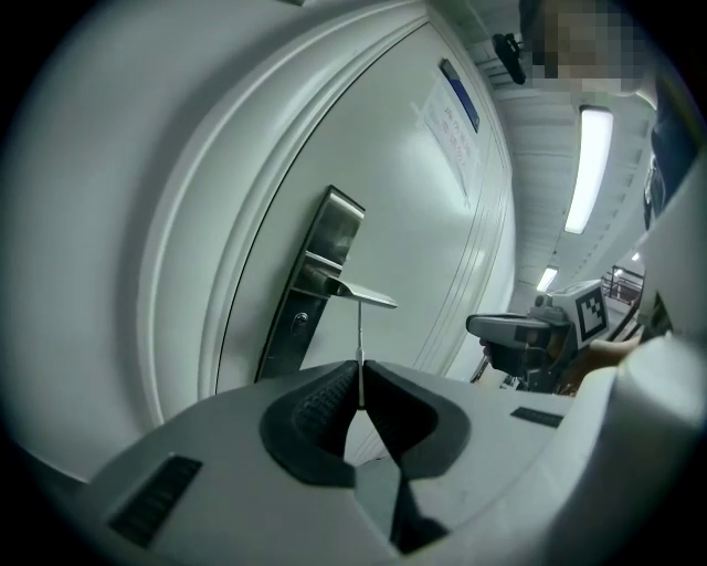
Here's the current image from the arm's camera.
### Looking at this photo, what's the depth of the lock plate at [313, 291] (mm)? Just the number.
237

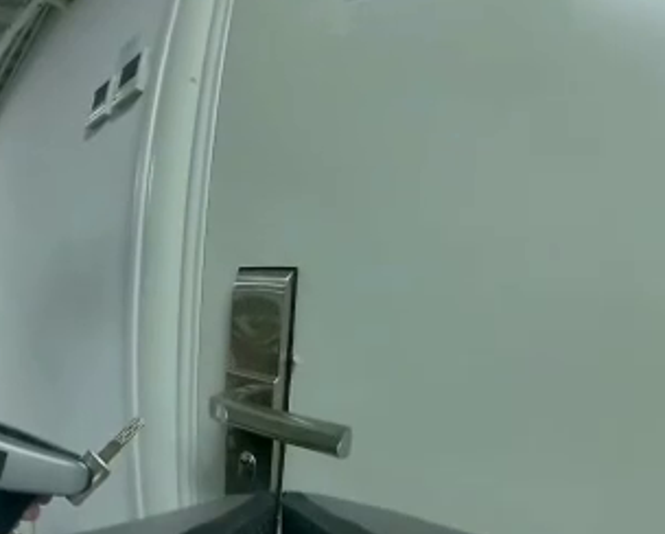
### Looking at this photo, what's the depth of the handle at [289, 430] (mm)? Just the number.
225

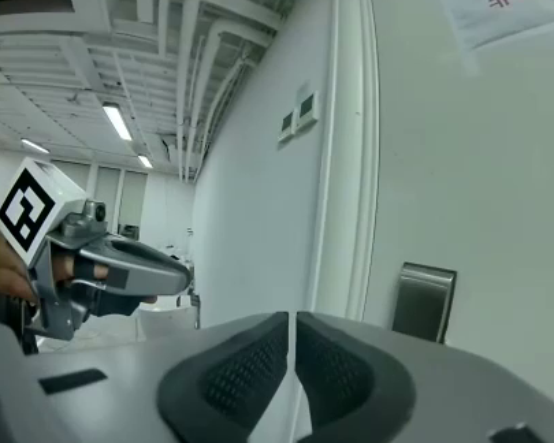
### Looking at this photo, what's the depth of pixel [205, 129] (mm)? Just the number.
2467

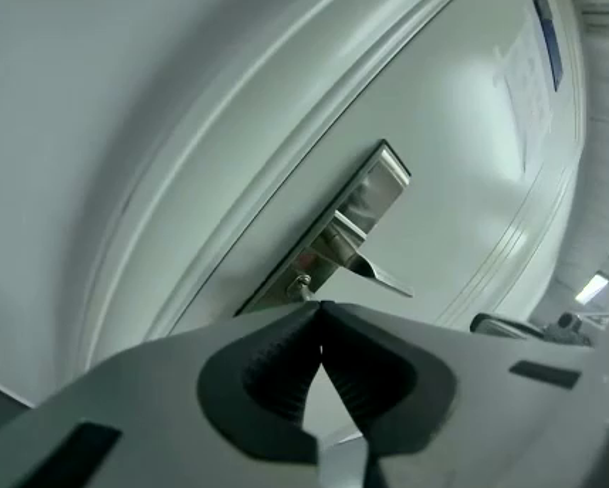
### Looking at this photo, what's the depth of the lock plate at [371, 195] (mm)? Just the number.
244

